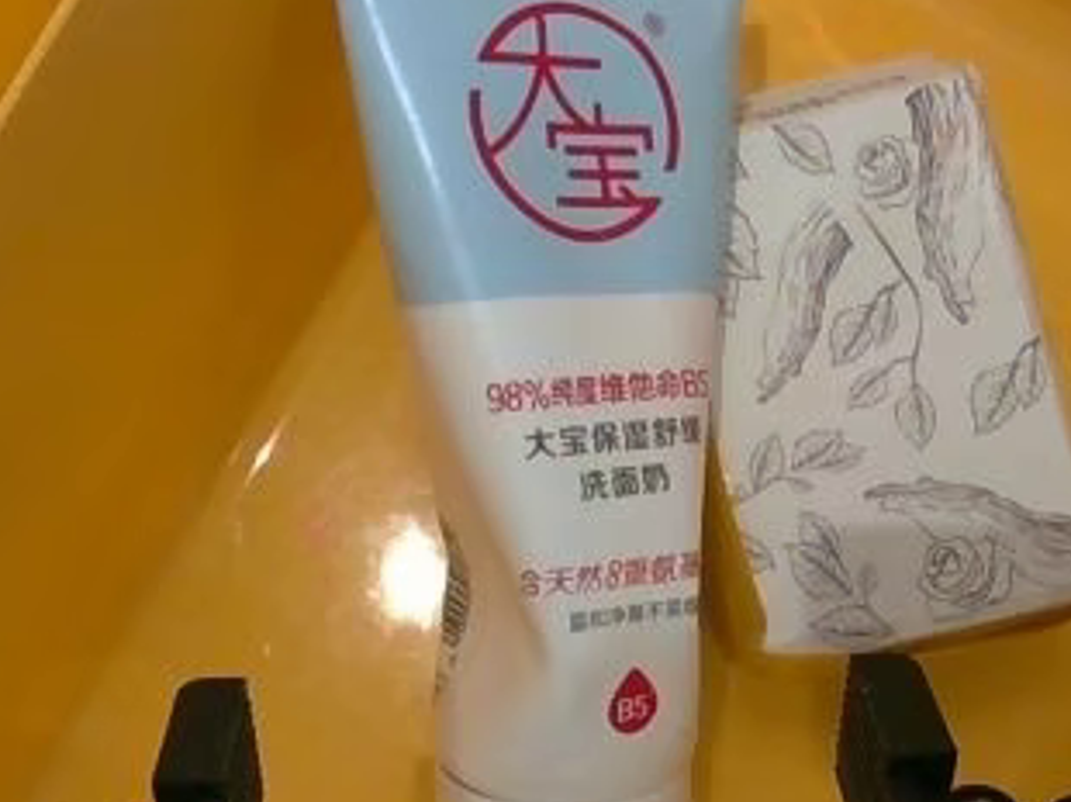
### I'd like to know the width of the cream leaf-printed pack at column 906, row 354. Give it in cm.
Around 5.2 centimetres across.

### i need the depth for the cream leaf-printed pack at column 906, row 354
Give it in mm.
That's 217 millimetres.

